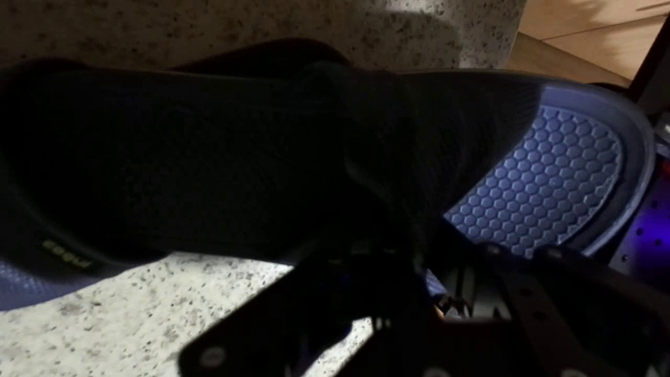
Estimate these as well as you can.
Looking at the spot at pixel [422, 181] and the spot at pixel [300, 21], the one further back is the spot at pixel [300, 21].
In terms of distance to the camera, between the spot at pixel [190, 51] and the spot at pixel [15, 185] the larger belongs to the spot at pixel [190, 51].
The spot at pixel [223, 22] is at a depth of 8.4 in.
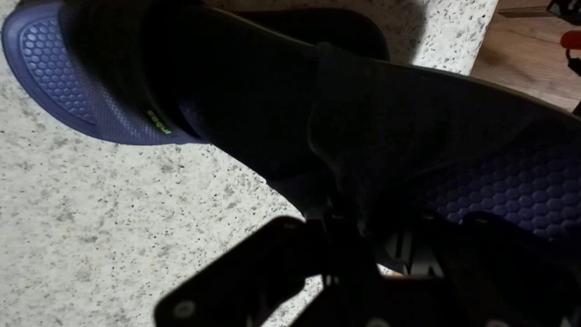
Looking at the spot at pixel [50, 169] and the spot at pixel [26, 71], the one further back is the spot at pixel [50, 169].
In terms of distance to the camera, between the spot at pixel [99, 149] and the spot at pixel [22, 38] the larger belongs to the spot at pixel [99, 149].
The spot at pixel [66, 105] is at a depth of 10.0 in.
